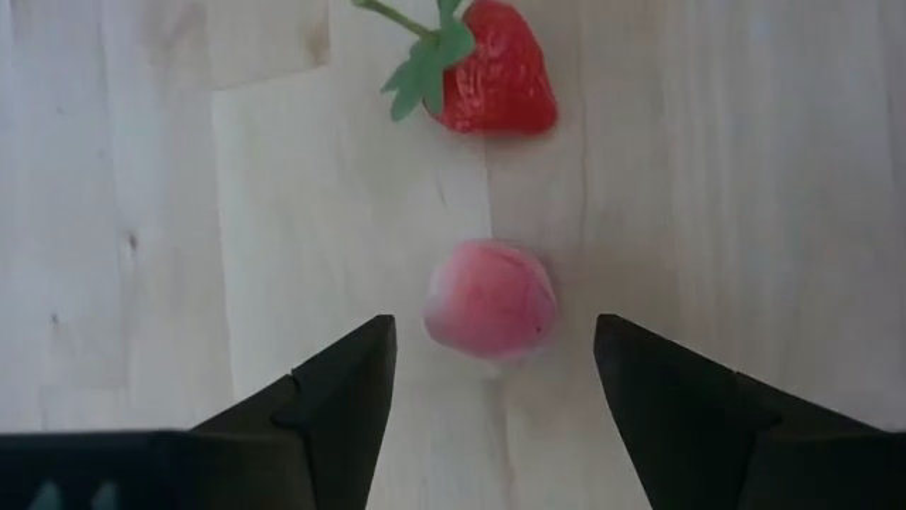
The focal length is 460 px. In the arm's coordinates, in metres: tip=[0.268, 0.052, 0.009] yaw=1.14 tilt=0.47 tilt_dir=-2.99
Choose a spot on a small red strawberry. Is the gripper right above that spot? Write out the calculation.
Small red strawberry: pixel (473, 72)
Going straight down, the gripper lands at: (499, 339)
Error right in the image ~ -0.002 m
Error up in the image ~ 0.060 m
Image right, in the arm's axes = (cos(yaw), sin(yaw)) = (cos(1.14), sin(1.14)) = (0.418, 0.909)
Image up, in the arm's axes = (-sin(yaw), cos(yaw)) = (-0.909, 0.418)
Move = error right * image right + error up * image up = -0.002 * (0.418, 0.909) + 0.060 * (-0.909, 0.418) = (-0.055, 0.023) m
Goal = tip + move = (0.268, 0.052) + (-0.055, 0.023) = (0.213, 0.075) m
Distance to move = sqrt((-0.055)**2 + 0.023**2) = 0.060 m
Lined up (within 0.02 m)? 0.060 >= 0.02, so no
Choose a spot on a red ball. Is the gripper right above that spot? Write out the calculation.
Red ball: pixel (491, 303)
Going straight down, the gripper lands at: (499, 339)
Error right in the image ~ -0.001 m
Error up in the image ~ 0.009 m
Image right, in the arm's axes = (cos(yaw), sin(yaw)) = (cos(1.14), sin(1.14)) = (0.418, 0.909)
Image up, in the arm's axes = (-sin(yaw), cos(yaw)) = (-0.909, 0.418)
Move = error right * image right + error up * image up = -0.001 * (0.418, 0.909) + 0.009 * (-0.909, 0.418) = (-0.009, 0.003) m
Goal = tip + move = (0.268, 0.052) + (-0.009, 0.003) = (0.259, 0.055) m
Distance to move = sqrt((-0.009)**2 + 0.003**2) = 0.009 m
Lined up (within 0.02 m)? 0.009 < 0.02, so yes
